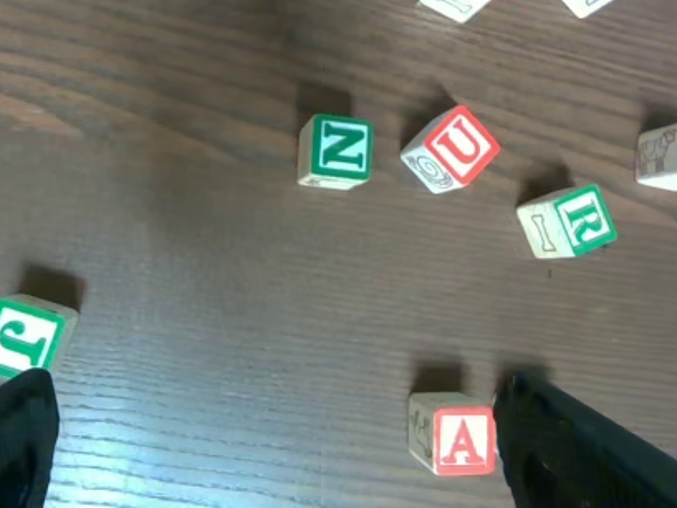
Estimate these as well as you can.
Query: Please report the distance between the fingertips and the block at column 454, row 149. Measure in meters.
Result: Around 0.197 m to the block at column 454, row 149.
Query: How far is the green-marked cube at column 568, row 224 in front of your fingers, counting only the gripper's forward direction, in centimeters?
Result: 16.6 cm.
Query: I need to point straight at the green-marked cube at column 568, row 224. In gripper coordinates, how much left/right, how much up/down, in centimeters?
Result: Move 14.8 cm right and 5.1 cm down.
